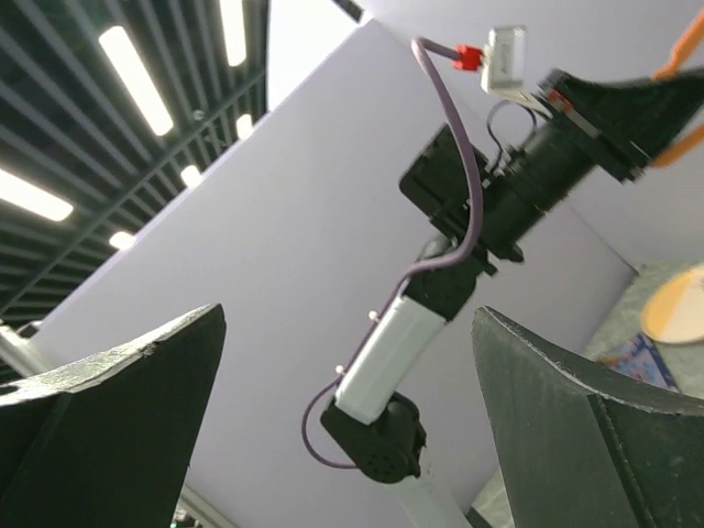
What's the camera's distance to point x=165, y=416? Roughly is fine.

11 centimetres

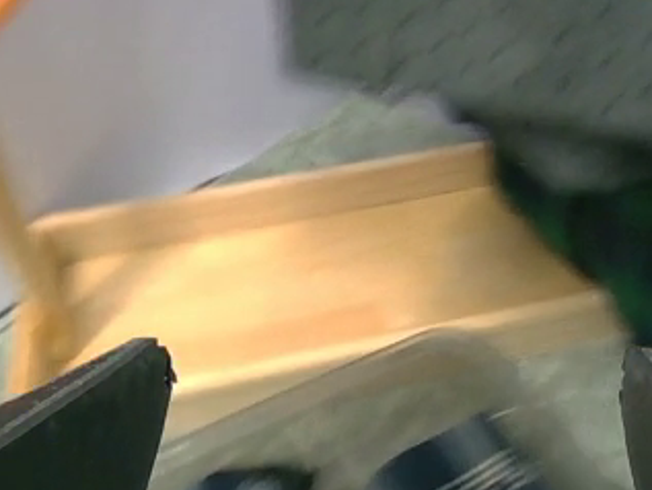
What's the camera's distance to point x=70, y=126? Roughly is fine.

76 centimetres

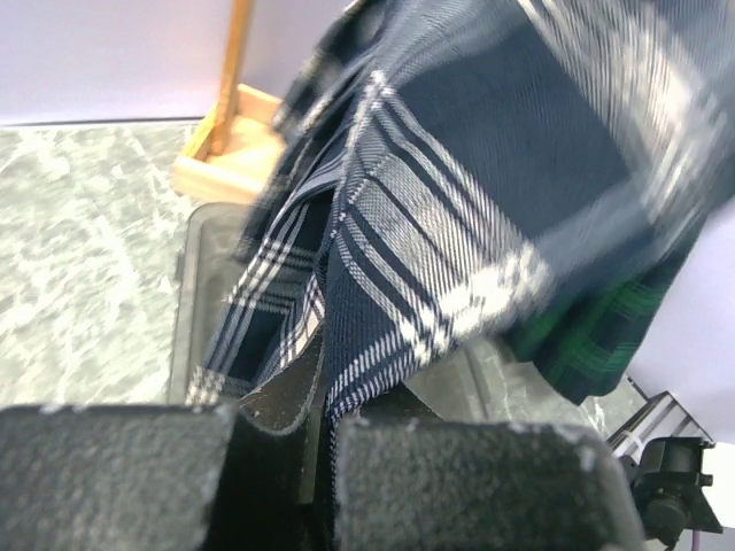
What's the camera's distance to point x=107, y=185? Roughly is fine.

57 centimetres

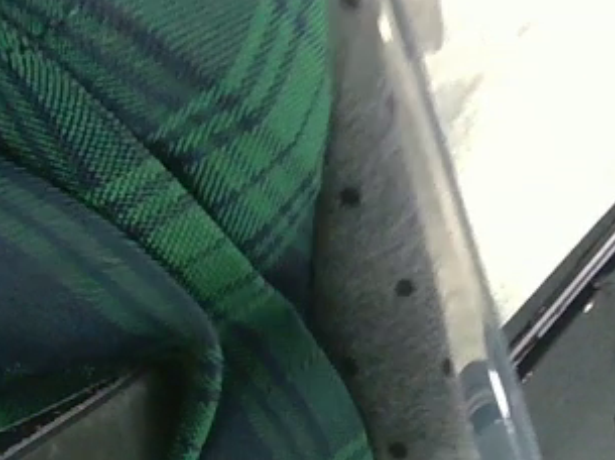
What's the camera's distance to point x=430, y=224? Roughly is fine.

16 centimetres

